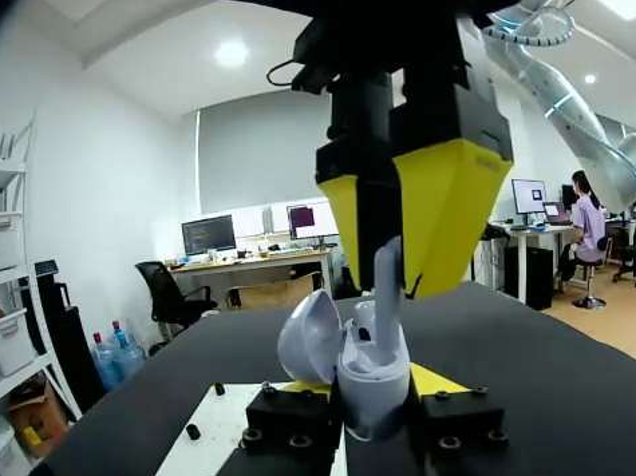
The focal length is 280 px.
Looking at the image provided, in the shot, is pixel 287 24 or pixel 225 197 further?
pixel 225 197

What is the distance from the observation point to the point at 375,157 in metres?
0.086

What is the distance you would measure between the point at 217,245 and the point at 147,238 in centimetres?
75.3

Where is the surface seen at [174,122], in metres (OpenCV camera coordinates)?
(-1.795, -1.400, 2.914)

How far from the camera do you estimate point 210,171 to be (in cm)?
306.1

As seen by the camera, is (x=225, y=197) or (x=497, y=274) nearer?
(x=497, y=274)

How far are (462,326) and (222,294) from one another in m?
2.723

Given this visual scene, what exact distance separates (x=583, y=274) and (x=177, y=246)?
4.604m

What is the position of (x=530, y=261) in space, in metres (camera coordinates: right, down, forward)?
(1.755, 0.170, 1.857)

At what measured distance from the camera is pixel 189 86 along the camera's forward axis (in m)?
2.368

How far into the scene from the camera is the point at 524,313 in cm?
35.5

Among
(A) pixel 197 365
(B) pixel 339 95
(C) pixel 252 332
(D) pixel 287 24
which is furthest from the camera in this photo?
(D) pixel 287 24

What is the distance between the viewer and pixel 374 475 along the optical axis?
143 mm

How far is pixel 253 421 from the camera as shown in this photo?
2.72 inches

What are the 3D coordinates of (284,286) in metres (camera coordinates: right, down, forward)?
(-0.164, 0.231, 1.341)

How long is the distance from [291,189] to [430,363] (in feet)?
9.175

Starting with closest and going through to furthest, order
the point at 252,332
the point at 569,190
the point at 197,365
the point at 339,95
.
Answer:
the point at 339,95, the point at 197,365, the point at 252,332, the point at 569,190

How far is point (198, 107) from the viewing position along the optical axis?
289.6 cm

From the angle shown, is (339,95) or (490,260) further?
(490,260)

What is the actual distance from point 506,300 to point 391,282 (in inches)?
19.54

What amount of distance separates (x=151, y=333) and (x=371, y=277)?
281.4 cm

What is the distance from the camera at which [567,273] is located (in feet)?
6.202

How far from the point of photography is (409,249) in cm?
6.2
